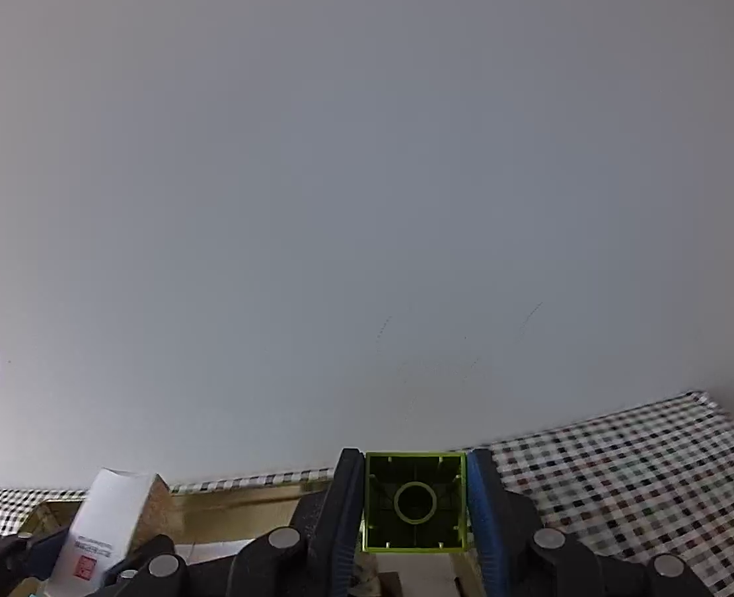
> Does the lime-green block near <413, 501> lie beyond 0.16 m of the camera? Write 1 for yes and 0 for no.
0
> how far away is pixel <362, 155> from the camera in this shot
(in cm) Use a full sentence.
The camera sees pixel <362, 155> at a depth of 23.8 cm.
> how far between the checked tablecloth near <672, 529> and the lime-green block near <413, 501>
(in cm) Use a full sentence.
Taking depth into account, the checked tablecloth near <672, 529> and the lime-green block near <413, 501> are 19.1 cm apart.
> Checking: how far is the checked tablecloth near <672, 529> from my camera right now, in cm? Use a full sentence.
Along the camera's viewing axis, the checked tablecloth near <672, 529> is 16.2 cm out.
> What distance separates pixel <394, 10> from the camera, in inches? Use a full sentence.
Pixel <394, 10> has a depth from the camera of 8.4 in.
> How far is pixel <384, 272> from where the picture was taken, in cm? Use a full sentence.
Pixel <384, 272> is at a depth of 25.6 cm.
